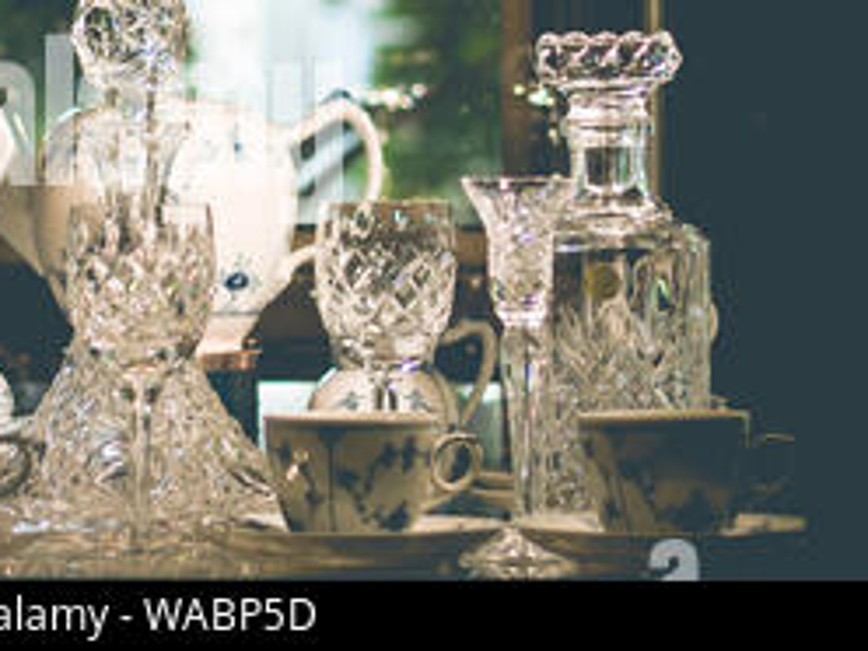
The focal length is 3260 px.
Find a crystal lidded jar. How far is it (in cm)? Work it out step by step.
Pixel: (617, 253)
Endpoints: (586, 505), (610, 33)
Size in the image = √((610 − 586)² + (505 − 33)²) = 473 px
True size ≈ 23.0 cm
Distance from the camera = focal length × true size / size in the image = 3260 × 23.0 / 473 = 158.5 cm
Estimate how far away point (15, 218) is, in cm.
176.1
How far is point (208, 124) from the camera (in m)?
1.875
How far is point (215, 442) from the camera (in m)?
1.605
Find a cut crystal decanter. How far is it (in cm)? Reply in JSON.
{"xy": [82, 383], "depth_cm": 162.2}
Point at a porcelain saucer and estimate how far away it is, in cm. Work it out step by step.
Pixel: (642, 547)
Endpoints: (533, 540), (803, 533)
Size in the image = √((803 − 533)² + (540 − 533)²) = 270 px
True size ≈ 11.9 cm
Distance from the camera = focal length × true size / size in the image = 3260 × 11.9 / 270 = 143.7 cm
